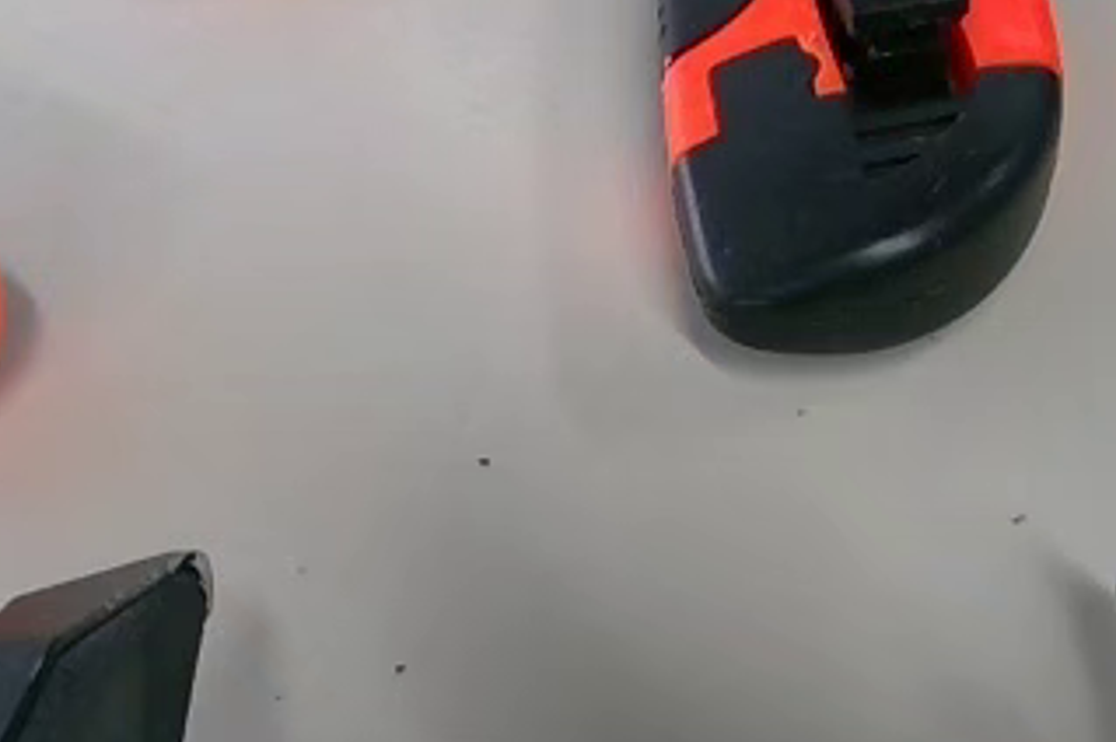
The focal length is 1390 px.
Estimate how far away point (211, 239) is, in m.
0.142
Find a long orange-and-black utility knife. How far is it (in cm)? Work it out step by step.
Location: (858, 29)
Edges: (661, 24), (1049, 6)
Span in pixels = sqrt((1049 - 661)^2 + (24 - 6)^2) = 388 px
True span ≈ 3.6 cm
Distance from the camera = focal length * true span / span in pixels = 1390 * 3.6 / 388 = 12.9 cm
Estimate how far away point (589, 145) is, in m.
0.142
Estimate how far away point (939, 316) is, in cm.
12.3
